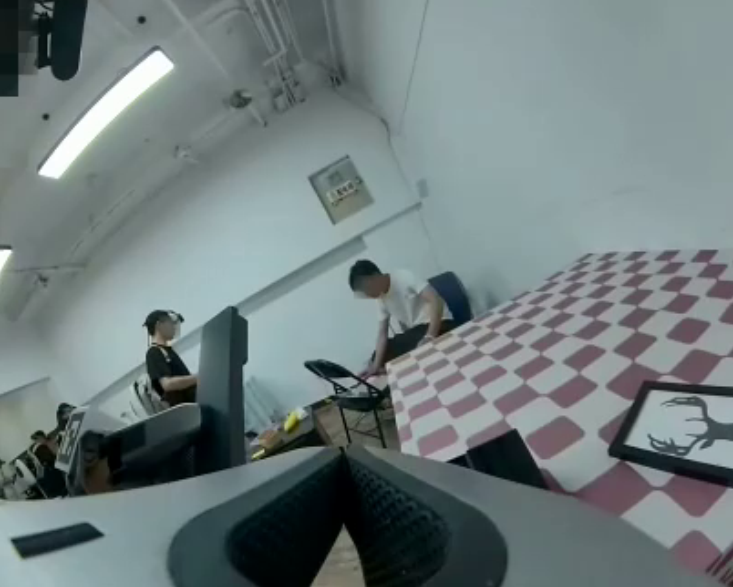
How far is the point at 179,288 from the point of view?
8.688 ft

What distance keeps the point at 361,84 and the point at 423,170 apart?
3.547 feet

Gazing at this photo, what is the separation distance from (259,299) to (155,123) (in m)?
1.976

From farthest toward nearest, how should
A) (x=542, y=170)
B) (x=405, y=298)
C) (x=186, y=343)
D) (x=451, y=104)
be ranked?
(x=186, y=343) > (x=405, y=298) > (x=451, y=104) > (x=542, y=170)

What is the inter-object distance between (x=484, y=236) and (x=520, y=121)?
97.9 centimetres

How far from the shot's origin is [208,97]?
77.87 inches

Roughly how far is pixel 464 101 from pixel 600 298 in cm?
117.7

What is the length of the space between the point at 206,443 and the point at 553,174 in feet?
4.452

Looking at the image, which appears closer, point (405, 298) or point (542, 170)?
point (542, 170)

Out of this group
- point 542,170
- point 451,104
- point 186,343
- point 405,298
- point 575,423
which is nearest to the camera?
point 575,423

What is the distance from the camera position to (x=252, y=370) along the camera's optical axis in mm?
2792

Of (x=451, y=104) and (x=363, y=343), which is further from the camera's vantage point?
(x=363, y=343)

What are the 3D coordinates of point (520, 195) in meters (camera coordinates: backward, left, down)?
(-1.287, -0.781, -0.499)

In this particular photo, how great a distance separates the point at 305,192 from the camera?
2575 millimetres

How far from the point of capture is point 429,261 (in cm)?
262.0

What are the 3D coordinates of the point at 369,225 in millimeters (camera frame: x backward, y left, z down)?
(-2604, -29, -652)

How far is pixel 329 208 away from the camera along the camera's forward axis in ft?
8.506

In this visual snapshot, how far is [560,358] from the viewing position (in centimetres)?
53.2

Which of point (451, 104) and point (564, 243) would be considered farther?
point (451, 104)

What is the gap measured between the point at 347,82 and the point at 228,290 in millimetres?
2450

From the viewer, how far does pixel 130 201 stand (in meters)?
2.364

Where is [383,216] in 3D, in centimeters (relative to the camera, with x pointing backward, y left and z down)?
(-259.3, -16.8, -73.7)

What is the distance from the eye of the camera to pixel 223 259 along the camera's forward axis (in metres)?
2.630
